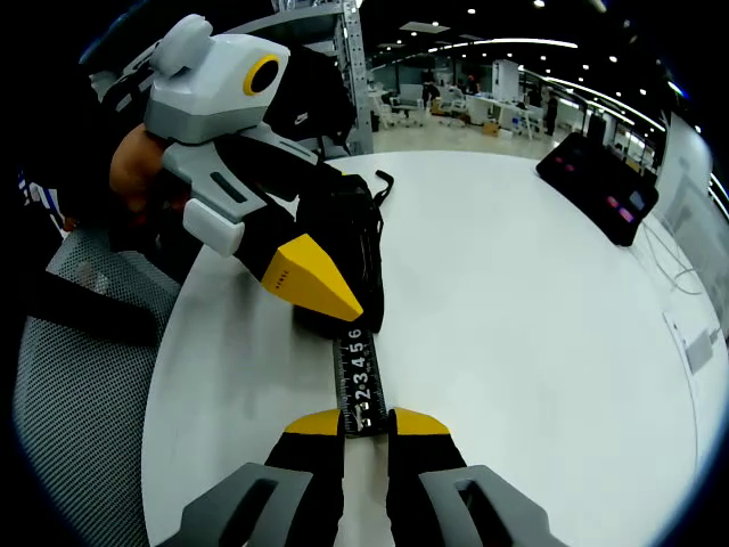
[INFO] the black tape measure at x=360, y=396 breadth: 2.3 centimeters
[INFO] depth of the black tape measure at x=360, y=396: 11.3 centimeters
